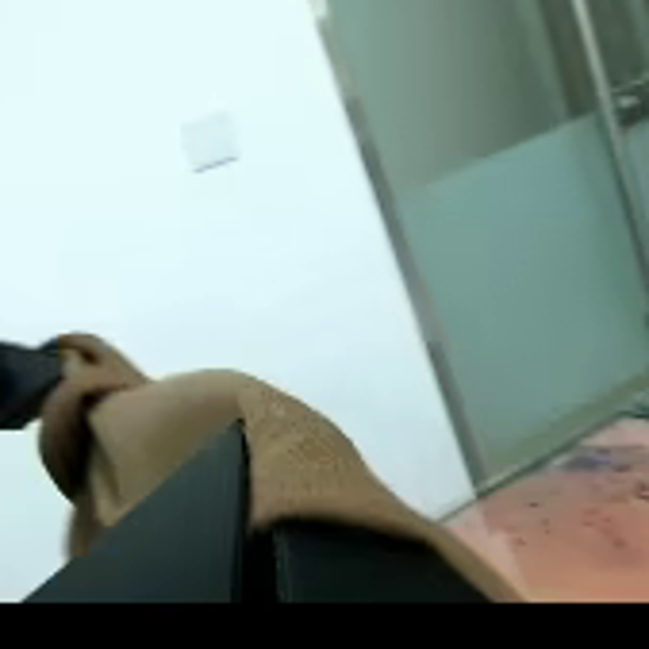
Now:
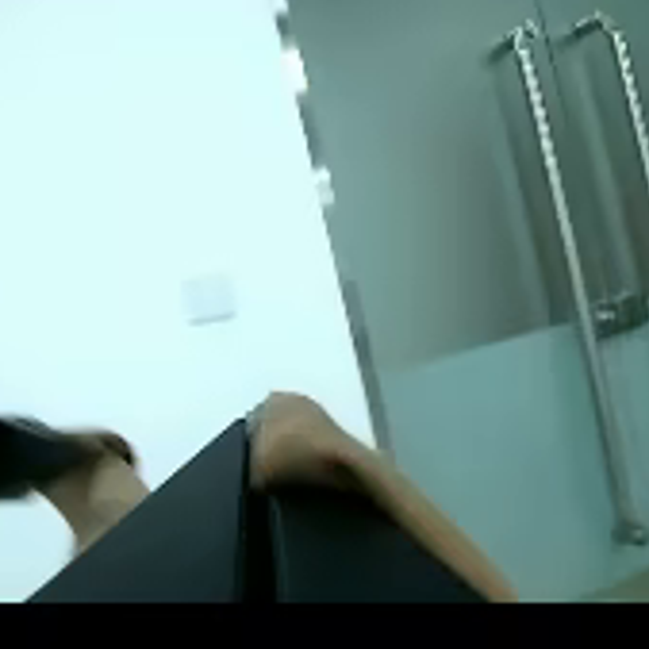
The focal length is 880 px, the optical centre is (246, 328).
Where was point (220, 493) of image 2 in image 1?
on the gripper
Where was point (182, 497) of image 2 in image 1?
on the gripper
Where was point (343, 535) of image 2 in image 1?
on the gripper
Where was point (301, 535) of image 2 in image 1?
on the gripper
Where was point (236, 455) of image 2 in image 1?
on the gripper
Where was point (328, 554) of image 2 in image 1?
on the gripper
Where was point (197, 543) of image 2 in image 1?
on the gripper
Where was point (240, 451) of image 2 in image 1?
on the gripper
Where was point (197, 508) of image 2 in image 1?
on the gripper
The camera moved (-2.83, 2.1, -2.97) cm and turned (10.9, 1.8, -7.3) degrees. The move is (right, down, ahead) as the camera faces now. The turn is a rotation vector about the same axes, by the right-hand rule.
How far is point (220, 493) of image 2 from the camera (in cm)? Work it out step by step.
In image 1: it moves with the camera, so can't triangulate
Depth ≈ 13.1 cm
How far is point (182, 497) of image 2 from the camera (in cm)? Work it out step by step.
In image 1: it moves with the camera, so can't triangulate
Depth ≈ 12.8 cm
